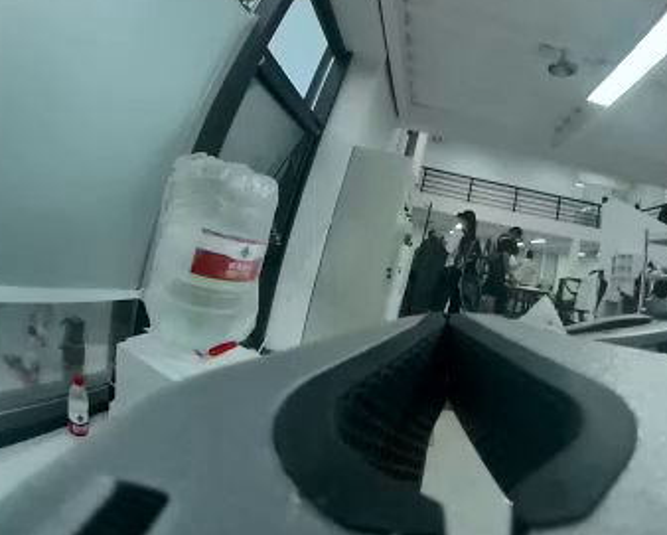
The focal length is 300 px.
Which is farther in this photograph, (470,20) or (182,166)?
(470,20)

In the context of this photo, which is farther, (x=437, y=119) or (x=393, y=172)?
(x=437, y=119)

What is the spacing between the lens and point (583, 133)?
6.768 feet

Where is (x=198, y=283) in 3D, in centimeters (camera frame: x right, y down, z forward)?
(-30.5, 4.5, 72.1)

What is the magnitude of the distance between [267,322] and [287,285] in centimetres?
29.3

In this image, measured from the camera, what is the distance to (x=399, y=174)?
1907 mm

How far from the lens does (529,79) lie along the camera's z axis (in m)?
1.81

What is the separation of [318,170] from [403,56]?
4.197 ft

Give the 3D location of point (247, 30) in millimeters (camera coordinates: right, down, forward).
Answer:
(-470, -997, 1118)

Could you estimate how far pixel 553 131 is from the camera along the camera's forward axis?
2.44 meters

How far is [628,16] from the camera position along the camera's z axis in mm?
743

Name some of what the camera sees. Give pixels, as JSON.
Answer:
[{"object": "large water jug", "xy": [220, 247]}]

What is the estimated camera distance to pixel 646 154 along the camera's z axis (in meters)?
2.06

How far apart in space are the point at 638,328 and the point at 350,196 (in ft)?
6.38

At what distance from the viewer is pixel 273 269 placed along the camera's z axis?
2164 mm

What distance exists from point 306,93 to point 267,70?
81.3 cm

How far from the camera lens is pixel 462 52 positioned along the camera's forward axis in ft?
5.98

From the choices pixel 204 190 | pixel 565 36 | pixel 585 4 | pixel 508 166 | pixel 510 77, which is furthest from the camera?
pixel 508 166
